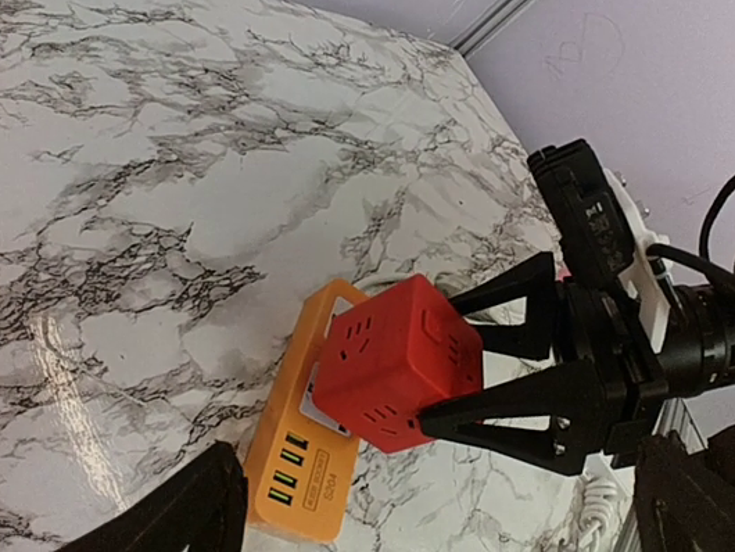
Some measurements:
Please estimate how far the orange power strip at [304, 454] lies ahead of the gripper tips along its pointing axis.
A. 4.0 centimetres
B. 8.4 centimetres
B. 8.4 centimetres

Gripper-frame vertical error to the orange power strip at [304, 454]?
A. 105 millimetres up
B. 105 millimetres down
B. 105 millimetres down

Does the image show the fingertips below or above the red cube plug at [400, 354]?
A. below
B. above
A. below

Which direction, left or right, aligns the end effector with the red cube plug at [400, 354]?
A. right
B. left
B. left

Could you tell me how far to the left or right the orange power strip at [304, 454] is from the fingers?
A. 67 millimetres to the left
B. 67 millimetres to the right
A. 67 millimetres to the left

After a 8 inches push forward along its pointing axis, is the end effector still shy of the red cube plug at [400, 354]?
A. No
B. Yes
A. No

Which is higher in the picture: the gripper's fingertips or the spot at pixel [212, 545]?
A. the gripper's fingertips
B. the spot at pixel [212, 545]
A. the gripper's fingertips

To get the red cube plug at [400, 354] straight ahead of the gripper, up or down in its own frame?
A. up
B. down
B. down

